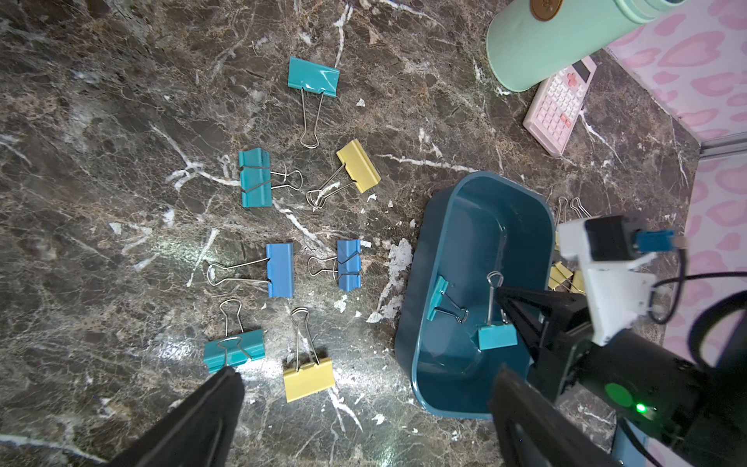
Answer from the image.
**Scanning the image from left to right, is the teal binder clip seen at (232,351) passed before the mint-green cylindrical cup?**
yes

**Taking the top-left corner as the origin, which would have the maximum y pixel coordinate, the teal binder clip or the mint-green cylindrical cup?**
the teal binder clip

**When the wrist drifts right in the image from above the teal binder clip, is it going away from or toward the mint-green cylindrical cup?**
toward

